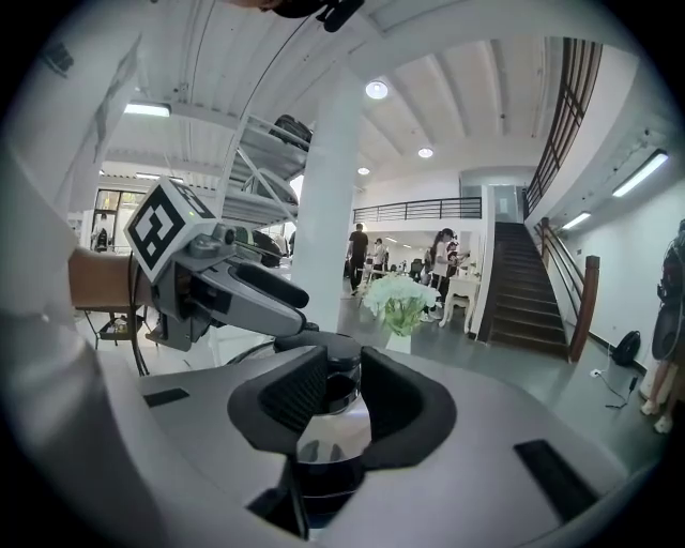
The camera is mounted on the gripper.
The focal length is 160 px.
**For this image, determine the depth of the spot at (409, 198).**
That's 662.4 cm.

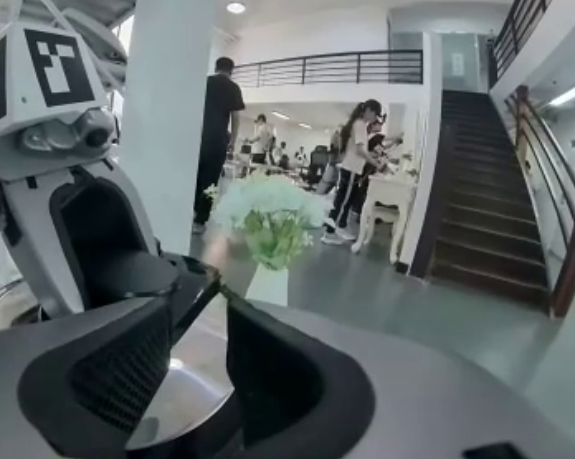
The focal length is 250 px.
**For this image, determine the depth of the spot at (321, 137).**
That's 711.3 cm.

